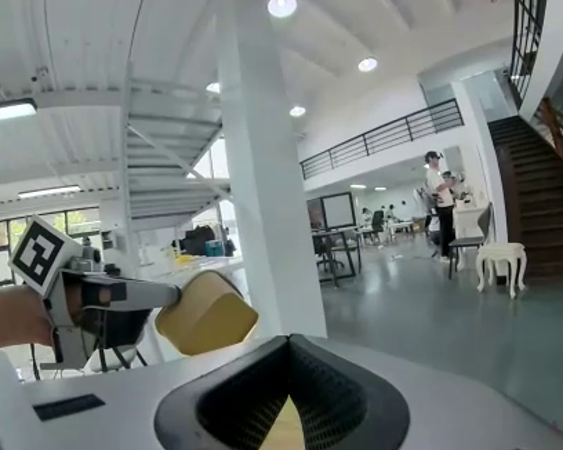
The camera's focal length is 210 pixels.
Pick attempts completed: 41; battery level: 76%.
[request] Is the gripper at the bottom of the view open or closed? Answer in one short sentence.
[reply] The gripper's fingertips are closed together.
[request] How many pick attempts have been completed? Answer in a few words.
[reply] 41 pick attempts
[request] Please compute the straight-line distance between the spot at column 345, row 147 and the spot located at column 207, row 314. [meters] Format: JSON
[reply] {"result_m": 6.96}
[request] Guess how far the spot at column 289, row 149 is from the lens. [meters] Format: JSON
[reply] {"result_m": 0.91}
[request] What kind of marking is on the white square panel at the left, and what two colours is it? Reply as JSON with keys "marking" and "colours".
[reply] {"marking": "square fiducial marker", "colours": ["black", "white"]}
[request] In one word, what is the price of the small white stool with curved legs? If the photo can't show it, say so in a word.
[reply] Unknown
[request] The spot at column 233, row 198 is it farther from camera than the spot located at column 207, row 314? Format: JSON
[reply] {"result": true}
